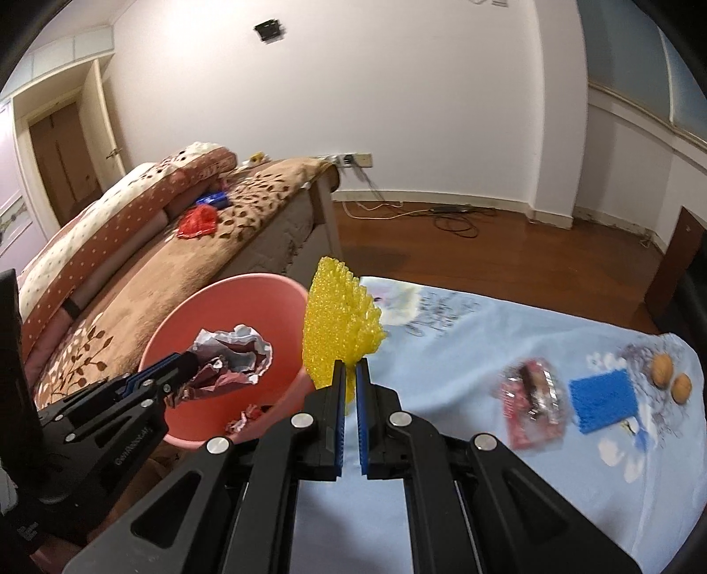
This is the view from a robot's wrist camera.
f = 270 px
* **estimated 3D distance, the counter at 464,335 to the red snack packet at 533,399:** 10.1 cm
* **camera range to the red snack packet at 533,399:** 18.0 cm
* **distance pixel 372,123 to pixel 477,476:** 166.7 cm
